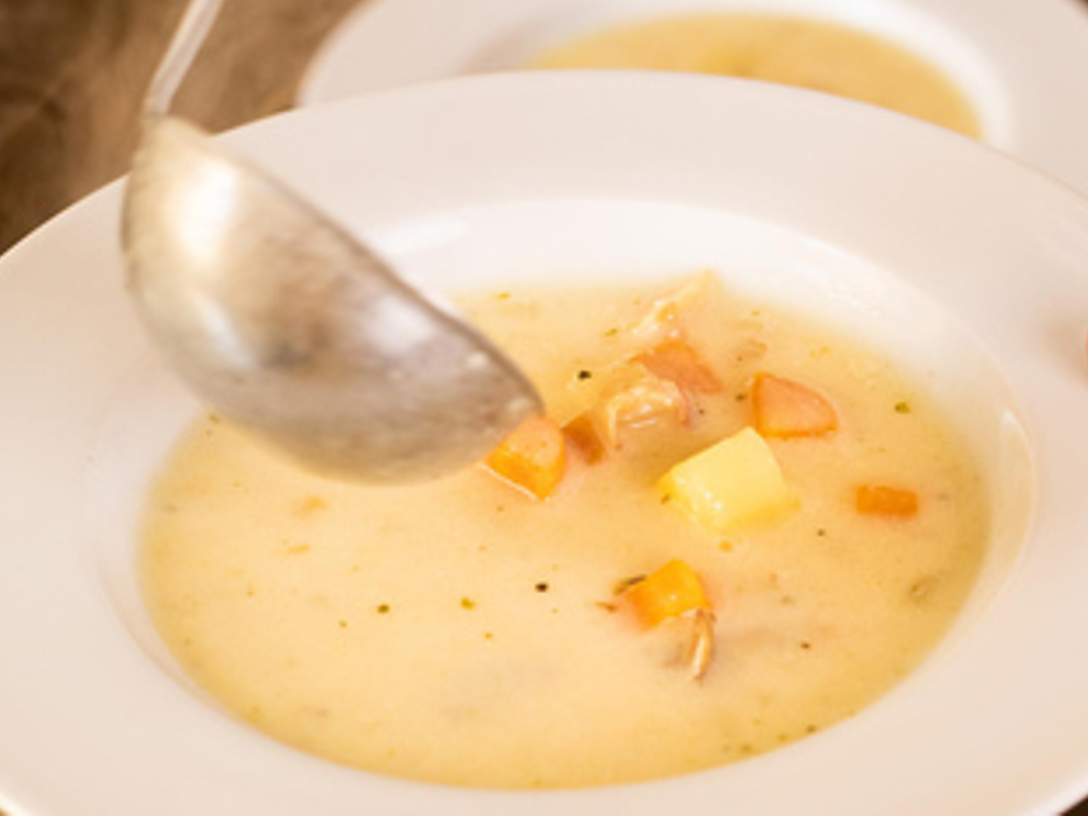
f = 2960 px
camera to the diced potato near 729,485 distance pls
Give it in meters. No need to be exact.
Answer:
approximately 0.55 m
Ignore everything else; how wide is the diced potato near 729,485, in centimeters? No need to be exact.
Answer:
approximately 2 cm
